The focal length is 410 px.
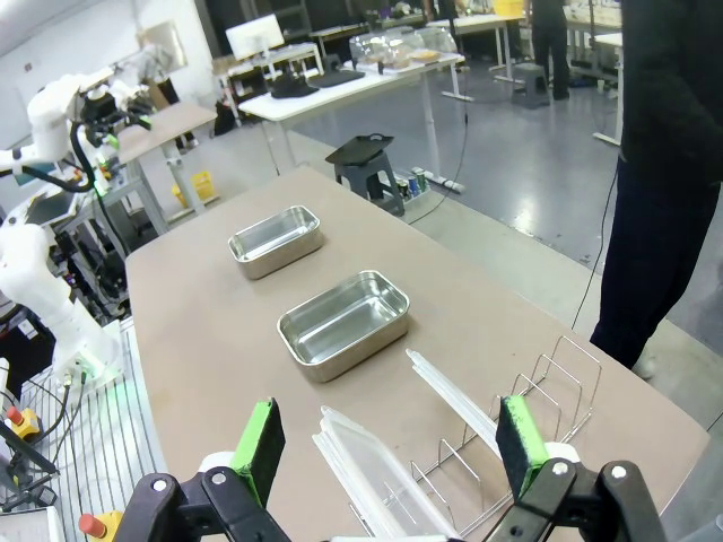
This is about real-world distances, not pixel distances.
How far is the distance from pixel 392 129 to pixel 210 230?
305.8 centimetres

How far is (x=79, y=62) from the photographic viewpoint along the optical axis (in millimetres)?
3884

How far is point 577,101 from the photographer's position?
3641 mm

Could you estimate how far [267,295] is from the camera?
2.489ft

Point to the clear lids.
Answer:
(367, 459)

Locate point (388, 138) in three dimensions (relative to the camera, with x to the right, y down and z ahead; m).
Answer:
(0.159, -0.868, 2.384)

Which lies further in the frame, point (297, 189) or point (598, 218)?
point (598, 218)

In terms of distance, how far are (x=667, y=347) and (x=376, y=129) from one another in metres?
3.178

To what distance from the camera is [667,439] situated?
380mm

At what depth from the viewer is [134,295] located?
0.867 meters

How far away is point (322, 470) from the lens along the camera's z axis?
47.6 cm

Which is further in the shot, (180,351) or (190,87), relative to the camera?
(190,87)

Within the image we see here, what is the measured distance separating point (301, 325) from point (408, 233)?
303mm

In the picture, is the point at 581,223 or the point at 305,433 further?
the point at 581,223

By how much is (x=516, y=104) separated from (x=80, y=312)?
4194mm

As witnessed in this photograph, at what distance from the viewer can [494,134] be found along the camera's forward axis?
3236 mm

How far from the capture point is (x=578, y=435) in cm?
42.7

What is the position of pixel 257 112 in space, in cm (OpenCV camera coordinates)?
(-52.5, -84.7, 189.4)
